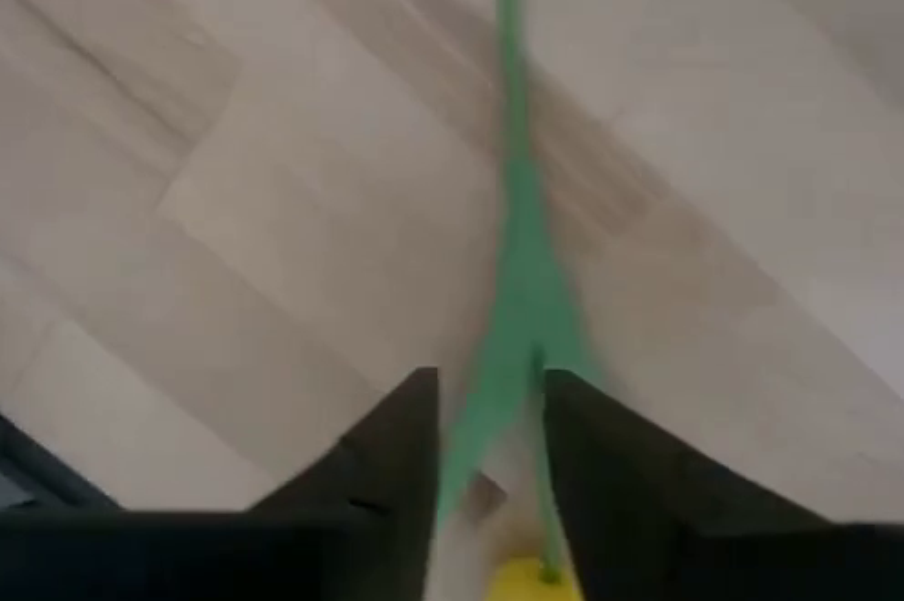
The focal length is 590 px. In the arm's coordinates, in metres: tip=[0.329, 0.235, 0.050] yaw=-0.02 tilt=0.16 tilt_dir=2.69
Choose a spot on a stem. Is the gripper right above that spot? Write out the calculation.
Stem: pixel (514, 303)
Going straight down, the gripper lands at: (507, 299)
Gap right in the picture ≈ 0.002 m
Gap up in the picture ≈ -0.001 m
Picture right, in the arm's axes = (cos(yaw), sin(yaw)) = (cos(-0.02), sin(-0.02)) = (1.000, -0.020)
Picture up, in the arm's axes = (-sin(yaw), cos(yaw)) = (0.020, 1.000)
Move = gap right * picture right + gap up * picture up = 0.002 * (1.000, -0.020) + (-0.001) * (0.020, 1.000) = (0.002, -0.001) m
New position = tip + move = (0.329, 0.235) + (0.002, -0.001) = (0.331, 0.234) m
Distance to move = sqrt(0.002^2 + (-0.001)^2) = 0.002 m
Lined up (within 0.02 m)? 0.002 < 0.02, so yes
